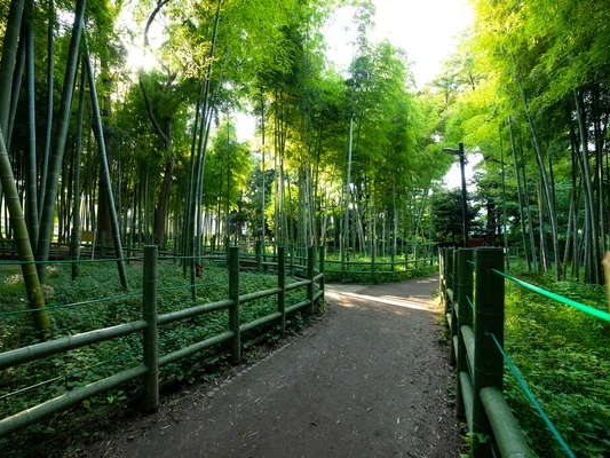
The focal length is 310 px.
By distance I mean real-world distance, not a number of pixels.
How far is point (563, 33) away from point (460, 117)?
648 centimetres

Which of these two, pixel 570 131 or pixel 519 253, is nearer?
pixel 570 131

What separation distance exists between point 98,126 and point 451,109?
1247 centimetres

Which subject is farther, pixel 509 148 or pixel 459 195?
pixel 459 195

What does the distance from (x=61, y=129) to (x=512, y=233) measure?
70.3 feet

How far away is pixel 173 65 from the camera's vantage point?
6.02 meters

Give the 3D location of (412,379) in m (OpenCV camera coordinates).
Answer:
(0.97, 1.36, 2.86)

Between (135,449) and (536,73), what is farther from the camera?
(536,73)

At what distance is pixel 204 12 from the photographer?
505cm

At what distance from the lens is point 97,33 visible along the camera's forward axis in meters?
4.40

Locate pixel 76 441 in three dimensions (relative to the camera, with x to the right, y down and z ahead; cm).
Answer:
(-137, 127, 183)

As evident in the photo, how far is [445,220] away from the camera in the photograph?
2329 cm

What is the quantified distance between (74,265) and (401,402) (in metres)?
5.65

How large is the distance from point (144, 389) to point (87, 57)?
4.08 m

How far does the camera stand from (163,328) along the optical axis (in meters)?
3.18

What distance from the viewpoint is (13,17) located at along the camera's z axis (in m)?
2.57

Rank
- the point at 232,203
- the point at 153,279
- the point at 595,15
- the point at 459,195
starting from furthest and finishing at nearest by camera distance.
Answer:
the point at 459,195
the point at 232,203
the point at 595,15
the point at 153,279

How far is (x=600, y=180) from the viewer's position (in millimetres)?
5165

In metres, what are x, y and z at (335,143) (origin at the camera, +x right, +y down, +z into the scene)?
(0.96, -2.66, 9.76)

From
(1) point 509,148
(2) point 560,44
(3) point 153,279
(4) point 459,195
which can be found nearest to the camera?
(3) point 153,279

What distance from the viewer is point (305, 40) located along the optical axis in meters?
7.13

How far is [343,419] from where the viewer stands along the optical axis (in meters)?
2.23

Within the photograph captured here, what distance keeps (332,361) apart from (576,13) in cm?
447
